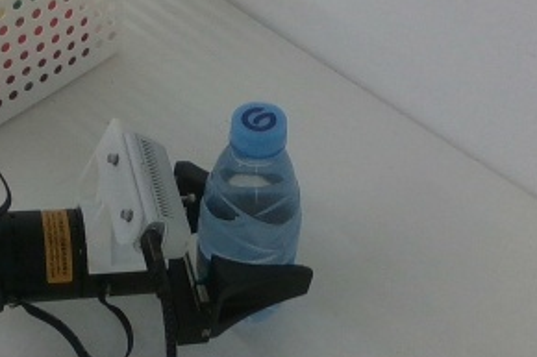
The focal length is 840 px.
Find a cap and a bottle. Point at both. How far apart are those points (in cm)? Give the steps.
Cap: pixel (260, 121), depth: about 45.1 cm
Bottle: pixel (249, 226), depth: about 47.6 cm
Offset in the image plane: about 5.7 cm
Depth offset = 47.6 - 45.1 = 2.5 cm
Straight-line distance = sqrt(offset in the image plane^2 + depth offset^2) = sqrt(5.7^2 + 2.5^2) = 6.2 cm
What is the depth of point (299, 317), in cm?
58.3
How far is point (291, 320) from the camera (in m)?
0.58
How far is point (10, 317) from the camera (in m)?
0.57
